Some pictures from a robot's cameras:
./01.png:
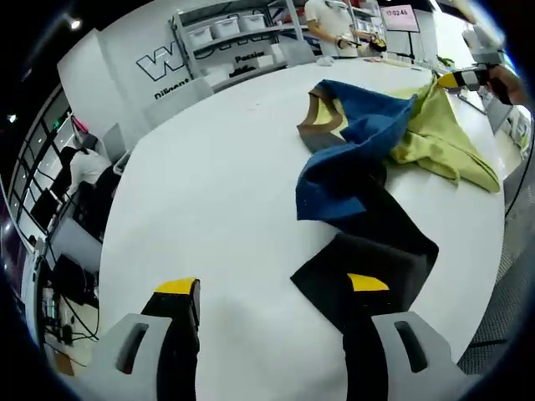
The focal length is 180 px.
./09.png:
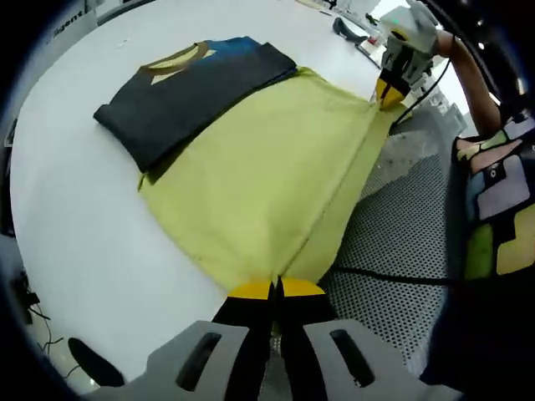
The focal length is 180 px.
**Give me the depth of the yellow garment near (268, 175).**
168mm

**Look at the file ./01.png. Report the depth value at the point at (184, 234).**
190mm

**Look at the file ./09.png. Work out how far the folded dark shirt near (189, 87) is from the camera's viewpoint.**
191mm

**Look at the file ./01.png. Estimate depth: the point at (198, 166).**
287mm

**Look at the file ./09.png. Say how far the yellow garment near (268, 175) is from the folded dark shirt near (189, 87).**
175mm

